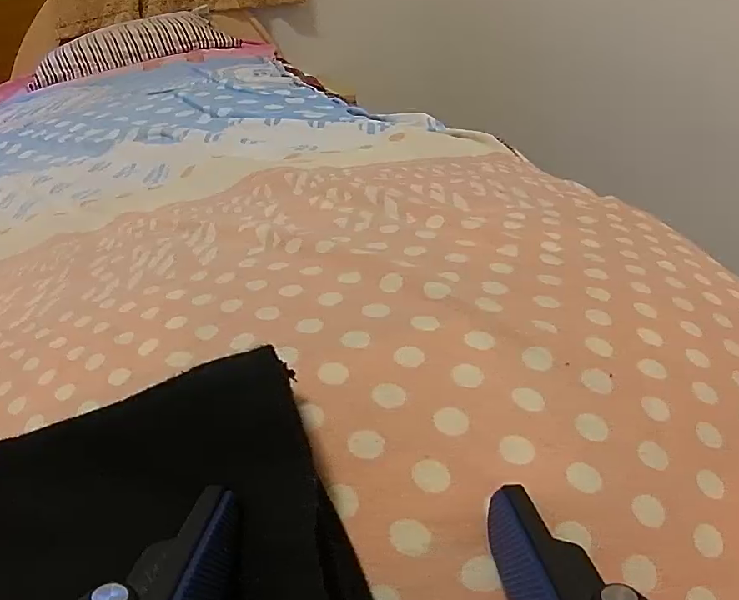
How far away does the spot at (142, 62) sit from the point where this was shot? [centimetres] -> It's 117.6cm away.
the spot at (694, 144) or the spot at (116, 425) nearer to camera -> It looks like the spot at (116, 425) is nearer.
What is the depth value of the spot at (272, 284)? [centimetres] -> 22.3cm.
